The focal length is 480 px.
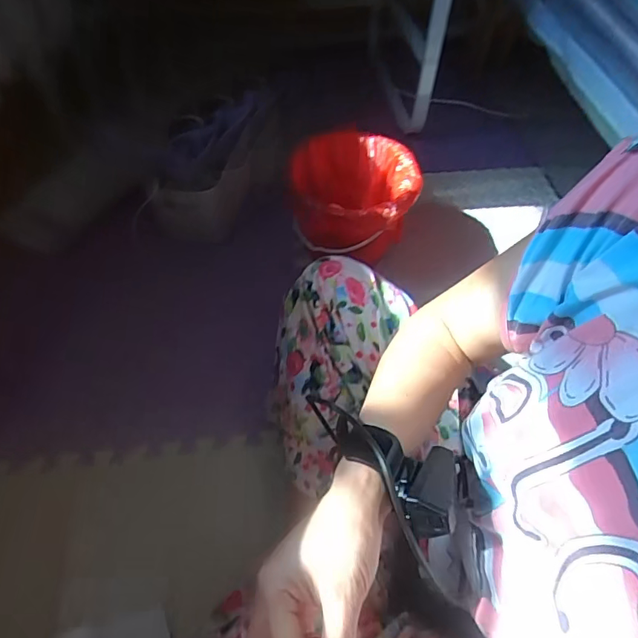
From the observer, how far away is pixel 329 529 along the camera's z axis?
305mm

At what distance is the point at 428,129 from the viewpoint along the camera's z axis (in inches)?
36.45

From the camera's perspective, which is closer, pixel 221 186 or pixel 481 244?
pixel 221 186

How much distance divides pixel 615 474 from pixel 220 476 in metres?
0.491

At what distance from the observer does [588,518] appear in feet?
0.884

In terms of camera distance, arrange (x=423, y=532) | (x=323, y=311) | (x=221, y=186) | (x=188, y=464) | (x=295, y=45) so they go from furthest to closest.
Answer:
1. (x=295, y=45)
2. (x=221, y=186)
3. (x=188, y=464)
4. (x=323, y=311)
5. (x=423, y=532)

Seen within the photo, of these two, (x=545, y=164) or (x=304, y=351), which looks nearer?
(x=304, y=351)

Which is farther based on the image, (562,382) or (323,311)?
(323,311)

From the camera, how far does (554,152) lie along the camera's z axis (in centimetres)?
93.2

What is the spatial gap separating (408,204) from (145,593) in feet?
2.017

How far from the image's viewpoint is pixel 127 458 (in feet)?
2.158

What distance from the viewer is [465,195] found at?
0.929 metres

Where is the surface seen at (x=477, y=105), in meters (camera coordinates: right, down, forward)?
(0.294, -0.396, 0.895)

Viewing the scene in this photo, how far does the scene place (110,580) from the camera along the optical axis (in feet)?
1.819

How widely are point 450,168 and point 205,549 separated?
785 millimetres

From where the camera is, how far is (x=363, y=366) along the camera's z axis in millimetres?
549

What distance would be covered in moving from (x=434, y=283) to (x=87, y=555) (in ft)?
2.220

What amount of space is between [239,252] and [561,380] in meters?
0.672

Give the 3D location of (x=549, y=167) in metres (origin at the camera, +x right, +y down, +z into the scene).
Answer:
(0.447, -0.295, 0.937)

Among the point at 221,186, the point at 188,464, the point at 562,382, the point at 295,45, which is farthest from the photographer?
the point at 295,45

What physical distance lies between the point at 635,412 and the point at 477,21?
1049 mm

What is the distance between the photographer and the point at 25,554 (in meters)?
0.555

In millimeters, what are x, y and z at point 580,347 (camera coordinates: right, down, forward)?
(153, 17, 280)
